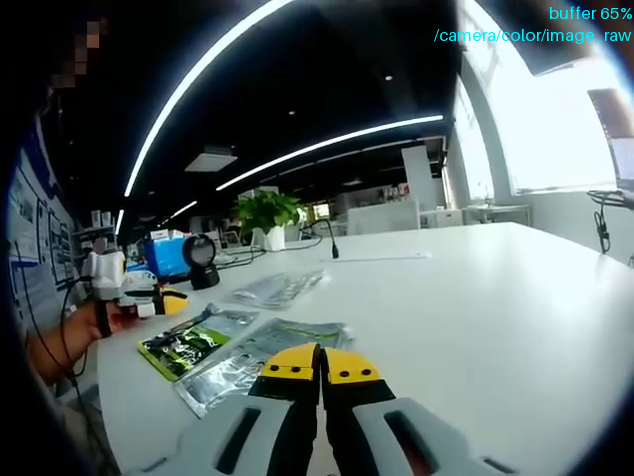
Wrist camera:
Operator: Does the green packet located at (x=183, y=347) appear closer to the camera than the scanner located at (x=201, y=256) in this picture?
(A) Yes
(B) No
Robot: A
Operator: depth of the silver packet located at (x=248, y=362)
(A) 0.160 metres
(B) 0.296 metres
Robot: A
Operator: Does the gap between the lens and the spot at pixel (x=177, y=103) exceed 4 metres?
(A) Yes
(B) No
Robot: B
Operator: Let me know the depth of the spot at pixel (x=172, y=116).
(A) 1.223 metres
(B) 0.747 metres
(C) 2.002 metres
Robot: C
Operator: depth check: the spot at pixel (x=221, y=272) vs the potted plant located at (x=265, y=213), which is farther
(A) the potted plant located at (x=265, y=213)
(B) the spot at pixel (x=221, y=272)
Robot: A
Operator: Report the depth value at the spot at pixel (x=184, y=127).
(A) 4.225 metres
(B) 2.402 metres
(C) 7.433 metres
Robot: B
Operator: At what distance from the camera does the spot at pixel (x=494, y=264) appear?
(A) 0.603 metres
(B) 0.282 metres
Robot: B
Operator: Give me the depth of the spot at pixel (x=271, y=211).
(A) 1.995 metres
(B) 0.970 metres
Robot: B
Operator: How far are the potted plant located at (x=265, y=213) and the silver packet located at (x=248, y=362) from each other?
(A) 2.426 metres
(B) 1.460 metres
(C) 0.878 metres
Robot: C
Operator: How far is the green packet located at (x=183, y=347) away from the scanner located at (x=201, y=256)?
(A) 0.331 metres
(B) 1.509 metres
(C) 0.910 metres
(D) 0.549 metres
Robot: A
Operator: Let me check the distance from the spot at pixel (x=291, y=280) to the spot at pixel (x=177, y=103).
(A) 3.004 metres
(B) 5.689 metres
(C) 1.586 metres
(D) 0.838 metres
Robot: A
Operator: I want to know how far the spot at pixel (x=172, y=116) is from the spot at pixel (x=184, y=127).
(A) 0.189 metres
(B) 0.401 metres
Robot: B
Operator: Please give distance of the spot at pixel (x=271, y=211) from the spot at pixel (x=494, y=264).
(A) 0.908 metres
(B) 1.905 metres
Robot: A
